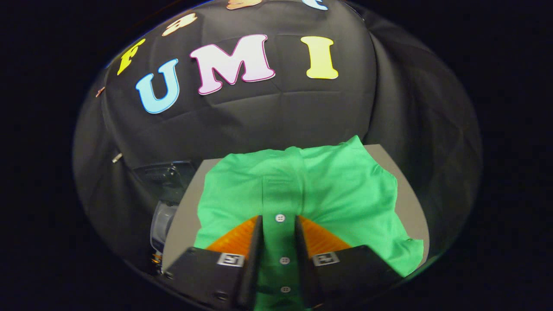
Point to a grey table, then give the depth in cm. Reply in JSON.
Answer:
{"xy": [183, 216], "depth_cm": 16.5}

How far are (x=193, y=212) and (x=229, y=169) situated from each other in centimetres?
9.6

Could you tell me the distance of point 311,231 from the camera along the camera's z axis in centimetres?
10.2

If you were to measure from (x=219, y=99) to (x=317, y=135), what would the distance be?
540 mm

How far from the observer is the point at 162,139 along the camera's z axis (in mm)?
601

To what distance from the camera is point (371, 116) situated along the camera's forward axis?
0.63 meters

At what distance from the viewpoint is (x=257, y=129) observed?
26.61 inches

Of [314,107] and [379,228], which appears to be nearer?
[379,228]

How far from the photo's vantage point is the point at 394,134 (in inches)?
20.34

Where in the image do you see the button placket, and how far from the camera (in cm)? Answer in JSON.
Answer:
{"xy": [281, 242], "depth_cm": 10.9}

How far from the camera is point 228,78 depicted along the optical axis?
0.49 meters

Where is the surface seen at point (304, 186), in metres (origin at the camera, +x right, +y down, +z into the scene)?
(0.028, 0.033, 0.160)

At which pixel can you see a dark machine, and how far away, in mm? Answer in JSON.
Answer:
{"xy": [166, 175], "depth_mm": 322}

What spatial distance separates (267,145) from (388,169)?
62.4 centimetres

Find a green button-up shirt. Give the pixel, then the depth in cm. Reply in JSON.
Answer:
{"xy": [337, 190], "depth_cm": 14.8}

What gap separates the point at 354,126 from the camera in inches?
27.61

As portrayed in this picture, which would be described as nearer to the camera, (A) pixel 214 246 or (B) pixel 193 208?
(A) pixel 214 246

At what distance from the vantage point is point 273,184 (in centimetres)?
16.2

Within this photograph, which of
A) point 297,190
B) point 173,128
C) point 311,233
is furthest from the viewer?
point 173,128

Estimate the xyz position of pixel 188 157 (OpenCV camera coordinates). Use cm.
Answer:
(-54.9, -2.6, 71.5)

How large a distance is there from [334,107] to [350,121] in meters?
0.13
